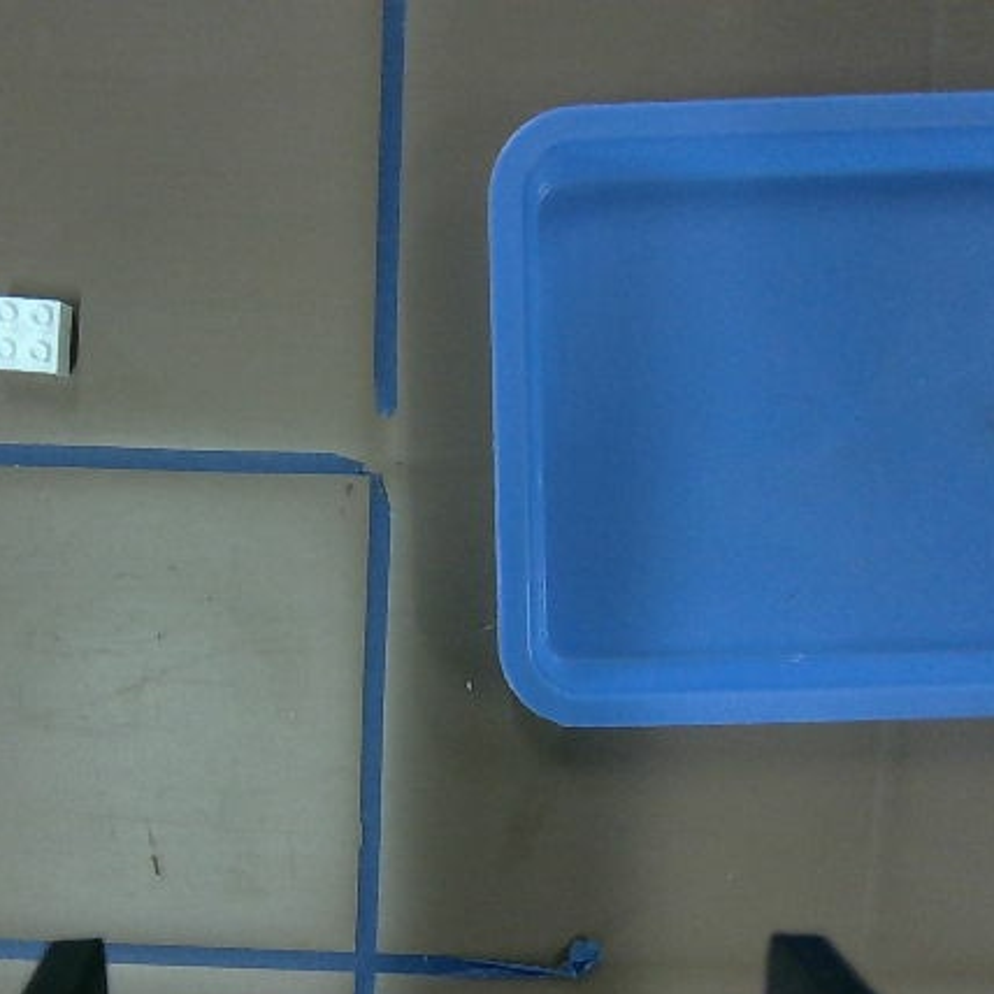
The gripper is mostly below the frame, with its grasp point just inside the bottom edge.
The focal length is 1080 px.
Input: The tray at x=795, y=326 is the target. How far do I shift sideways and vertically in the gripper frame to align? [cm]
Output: 18.1 centimetres to the right, 12.6 centimetres up
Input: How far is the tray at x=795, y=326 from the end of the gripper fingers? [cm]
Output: 40.7 centimetres
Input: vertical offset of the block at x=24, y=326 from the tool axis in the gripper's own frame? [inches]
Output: 4.9 inches up
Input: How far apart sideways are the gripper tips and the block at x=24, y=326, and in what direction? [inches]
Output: 6.4 inches to the left
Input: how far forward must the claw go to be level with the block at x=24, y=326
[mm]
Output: 333 millimetres
